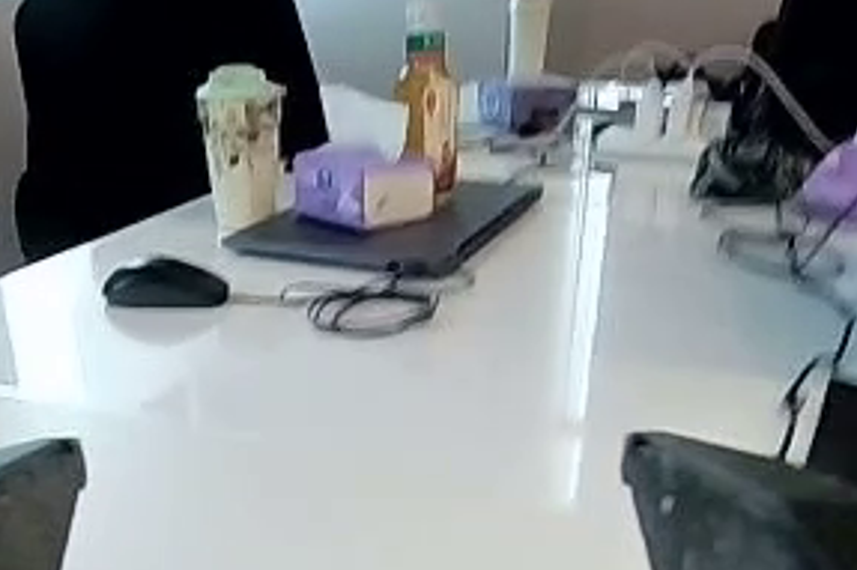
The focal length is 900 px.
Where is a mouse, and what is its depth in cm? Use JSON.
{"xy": [159, 282], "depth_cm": 74.7}
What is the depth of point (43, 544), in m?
0.092
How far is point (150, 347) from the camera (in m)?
0.676
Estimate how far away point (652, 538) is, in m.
0.097
